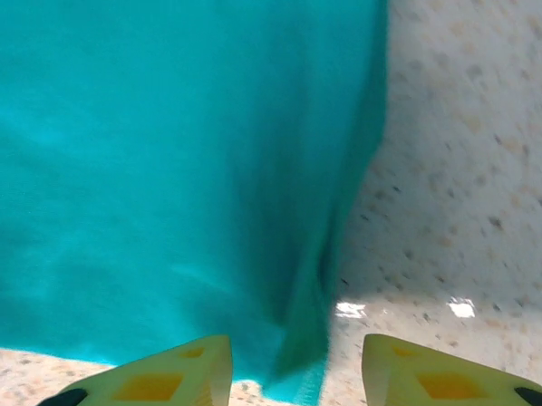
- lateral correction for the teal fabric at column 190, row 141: Left
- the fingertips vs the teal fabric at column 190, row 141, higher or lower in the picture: Lower
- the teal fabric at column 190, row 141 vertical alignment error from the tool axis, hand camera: Up by 4 cm
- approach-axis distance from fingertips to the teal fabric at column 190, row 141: 4 cm
